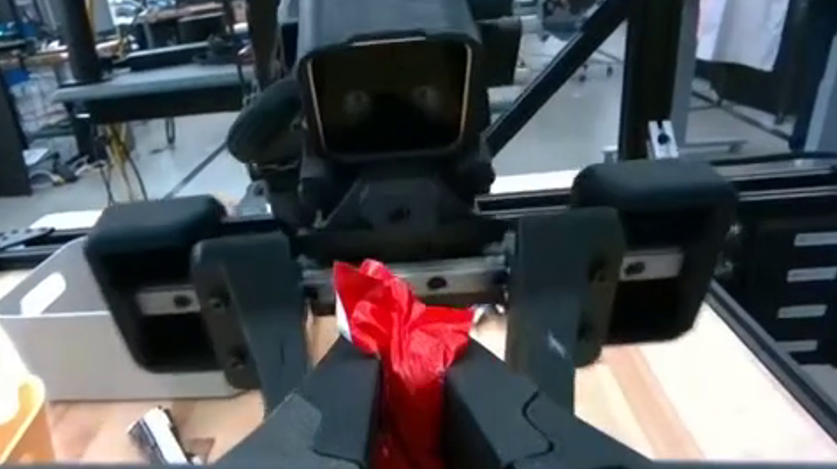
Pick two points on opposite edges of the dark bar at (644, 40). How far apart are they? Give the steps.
Physical size ≈ 4.5 cm
Opposite edges: (626, 39), (677, 44)
Apparent size = √((677 − 626)² + (44 − 39)²) = 51 px
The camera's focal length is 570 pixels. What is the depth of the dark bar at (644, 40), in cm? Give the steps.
Depth = focal length × physical size ÷ apparent size = 570 × 4.5 ÷ 51 = 50.3 cm
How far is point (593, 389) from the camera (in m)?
0.377
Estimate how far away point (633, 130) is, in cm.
56.0
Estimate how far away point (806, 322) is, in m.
0.605
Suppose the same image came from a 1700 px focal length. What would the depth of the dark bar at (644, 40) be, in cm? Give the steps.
Depth = focal length × physical size ÷ apparent size = 1700 × 4.5 ÷ 51 = 150.0 cm
